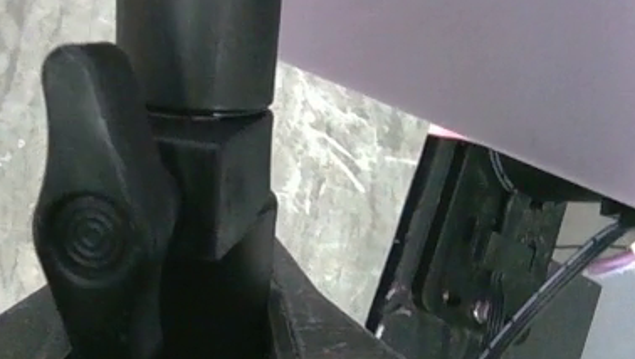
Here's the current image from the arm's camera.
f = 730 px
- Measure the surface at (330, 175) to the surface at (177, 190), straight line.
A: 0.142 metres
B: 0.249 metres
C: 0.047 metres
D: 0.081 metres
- B
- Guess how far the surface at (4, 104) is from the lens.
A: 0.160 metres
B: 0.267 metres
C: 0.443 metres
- B
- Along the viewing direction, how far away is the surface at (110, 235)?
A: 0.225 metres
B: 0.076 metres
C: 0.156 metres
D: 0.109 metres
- B
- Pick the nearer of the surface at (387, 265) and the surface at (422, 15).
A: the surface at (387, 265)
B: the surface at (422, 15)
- B
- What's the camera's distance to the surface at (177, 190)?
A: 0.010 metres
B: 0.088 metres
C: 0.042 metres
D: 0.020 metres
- B
